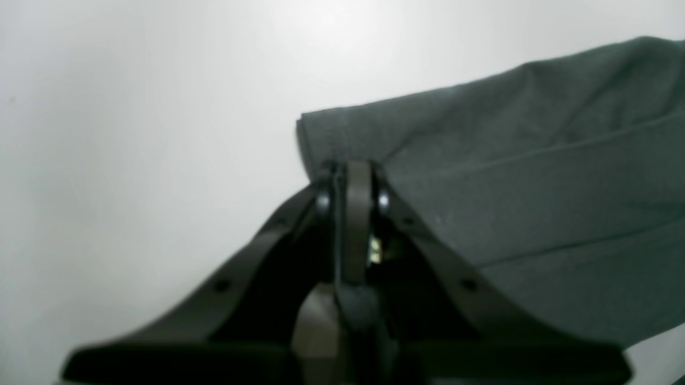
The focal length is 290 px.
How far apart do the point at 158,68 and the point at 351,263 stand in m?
0.115

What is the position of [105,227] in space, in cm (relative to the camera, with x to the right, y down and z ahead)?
(-11.3, 1.5, 13.4)

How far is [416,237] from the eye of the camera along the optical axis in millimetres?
82

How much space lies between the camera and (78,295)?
5.51 inches

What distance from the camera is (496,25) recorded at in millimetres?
136

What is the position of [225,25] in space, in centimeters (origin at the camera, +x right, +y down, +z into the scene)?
(-5.3, -7.3, 12.3)

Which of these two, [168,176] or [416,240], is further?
[168,176]

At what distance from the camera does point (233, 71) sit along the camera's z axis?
0.128 meters

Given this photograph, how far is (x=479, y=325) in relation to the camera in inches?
2.10

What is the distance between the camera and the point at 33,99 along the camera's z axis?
0.394ft

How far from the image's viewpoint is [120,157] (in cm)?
12.8

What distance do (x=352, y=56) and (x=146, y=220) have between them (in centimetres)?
12.2

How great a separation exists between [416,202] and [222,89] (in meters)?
0.103

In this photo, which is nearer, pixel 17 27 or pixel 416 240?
pixel 416 240

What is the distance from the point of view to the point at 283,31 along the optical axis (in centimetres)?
12.7

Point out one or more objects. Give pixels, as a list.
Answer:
- T-shirt (509,177)

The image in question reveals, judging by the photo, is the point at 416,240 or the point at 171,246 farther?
the point at 171,246

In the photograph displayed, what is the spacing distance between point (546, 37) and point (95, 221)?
230 mm
